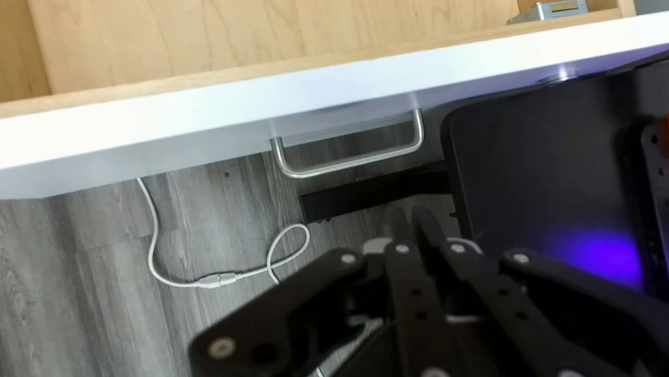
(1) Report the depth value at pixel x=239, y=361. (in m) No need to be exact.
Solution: 0.08 meters
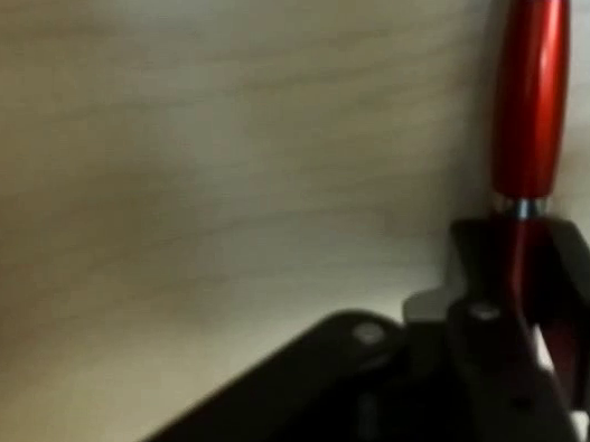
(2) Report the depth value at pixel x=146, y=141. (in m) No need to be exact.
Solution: 0.16 meters
